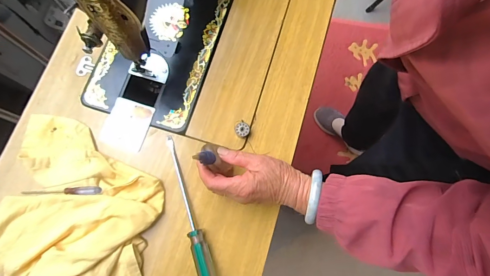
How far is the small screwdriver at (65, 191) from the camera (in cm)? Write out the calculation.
Edges: (22, 191), (101, 191)
Physical size parallel to the image plane ~ 11.5 cm
Size in pixels = 101 - 22 = 79 px
Focal length ~ 290 px
Depth = focal length * physical size / size in pixels = 290 * 11.5 / 79 = 42.2 cm
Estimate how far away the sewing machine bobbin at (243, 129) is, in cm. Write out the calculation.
Edges: (242, 120), (242, 138)
Physical size parallel to the image plane ~ 2.7 cm
Size in pixels = 138 - 120 = 18 px
Depth = focal length * physical size / size in pixels = 290 * 2.7 / 18 = 43.5 cm
